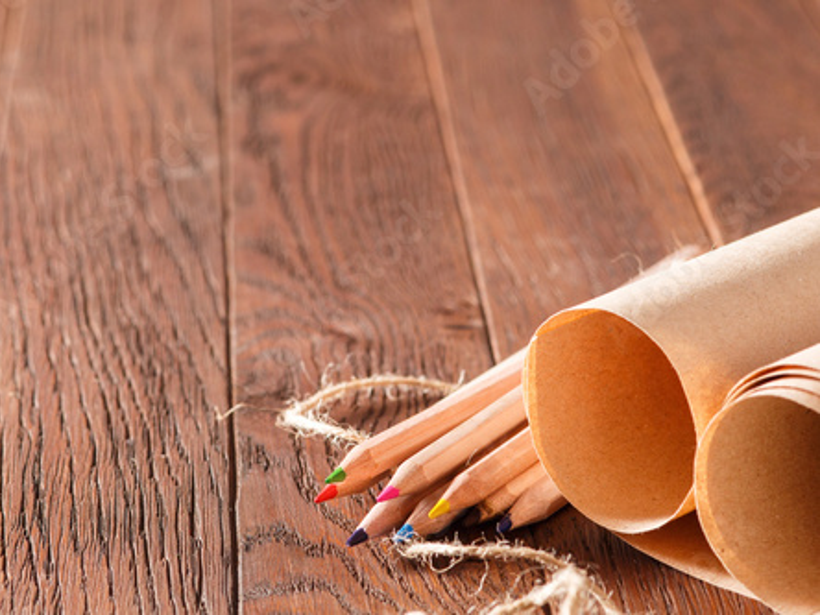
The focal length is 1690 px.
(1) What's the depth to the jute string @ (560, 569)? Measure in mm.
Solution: 355 mm
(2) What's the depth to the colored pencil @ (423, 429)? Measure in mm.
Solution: 374 mm
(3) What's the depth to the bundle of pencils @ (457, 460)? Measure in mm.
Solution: 364 mm
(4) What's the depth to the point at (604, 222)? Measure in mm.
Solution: 498 mm
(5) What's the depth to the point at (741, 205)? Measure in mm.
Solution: 498 mm
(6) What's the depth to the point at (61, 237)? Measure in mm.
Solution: 497 mm
